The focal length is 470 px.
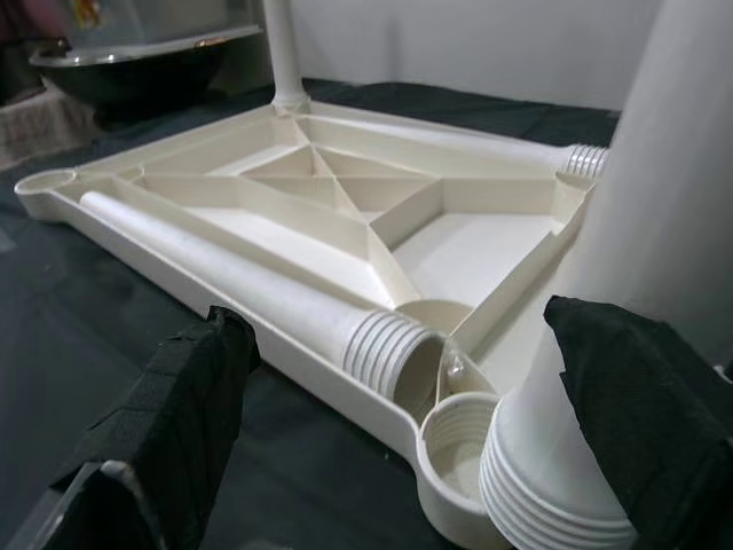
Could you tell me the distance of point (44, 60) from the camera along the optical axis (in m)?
0.798

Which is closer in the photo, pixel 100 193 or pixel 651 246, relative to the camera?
pixel 651 246

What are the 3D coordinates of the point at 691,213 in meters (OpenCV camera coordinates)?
(0.057, -0.011, 0.084)

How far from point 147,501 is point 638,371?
7.4cm

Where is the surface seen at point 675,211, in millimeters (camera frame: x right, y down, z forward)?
(55, -12, 85)

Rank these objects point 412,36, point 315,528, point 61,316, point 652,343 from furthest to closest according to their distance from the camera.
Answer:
point 412,36 → point 61,316 → point 315,528 → point 652,343

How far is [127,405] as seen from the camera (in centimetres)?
6.6

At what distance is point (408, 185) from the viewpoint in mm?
396

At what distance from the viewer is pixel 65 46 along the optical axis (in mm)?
853

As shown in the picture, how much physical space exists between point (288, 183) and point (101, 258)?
0.541ft

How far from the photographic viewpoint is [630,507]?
75 millimetres

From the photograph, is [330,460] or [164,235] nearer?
[330,460]

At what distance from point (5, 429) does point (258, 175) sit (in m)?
0.259

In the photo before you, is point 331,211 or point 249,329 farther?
point 331,211

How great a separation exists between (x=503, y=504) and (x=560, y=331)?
2.81 inches

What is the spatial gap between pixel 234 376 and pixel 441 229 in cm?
29.1

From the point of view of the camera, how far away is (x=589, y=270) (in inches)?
3.98

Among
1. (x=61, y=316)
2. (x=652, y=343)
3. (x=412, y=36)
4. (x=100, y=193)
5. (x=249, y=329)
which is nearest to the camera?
(x=652, y=343)

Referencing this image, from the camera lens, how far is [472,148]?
1.424ft

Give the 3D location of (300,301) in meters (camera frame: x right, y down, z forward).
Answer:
(-0.039, 0.014, 0.248)

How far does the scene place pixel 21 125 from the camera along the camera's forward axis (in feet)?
3.064

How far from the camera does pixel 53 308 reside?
1.087 feet

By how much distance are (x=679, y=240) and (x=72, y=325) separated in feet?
1.142
